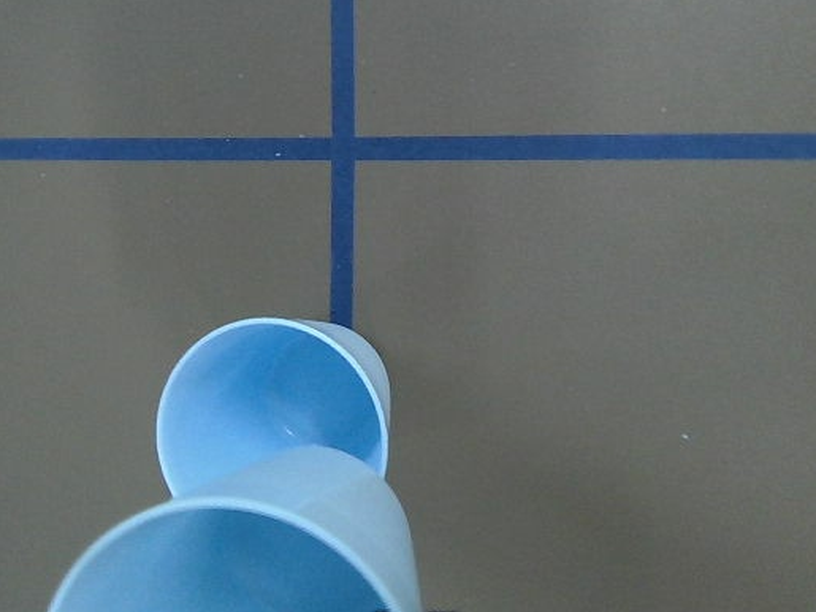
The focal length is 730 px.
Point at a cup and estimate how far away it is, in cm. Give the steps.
Pixel: (179, 563)
Opposite edges: (95, 543), (411, 543)
Apparent span = 411 - 95 = 316 px
Real span ≈ 7.8 cm
Depth = focal length · real span / apparent span = 730 · 7.8 / 316 = 18.0 cm
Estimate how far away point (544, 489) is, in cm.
29.9
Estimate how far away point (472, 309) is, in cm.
30.2
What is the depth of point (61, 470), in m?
0.339
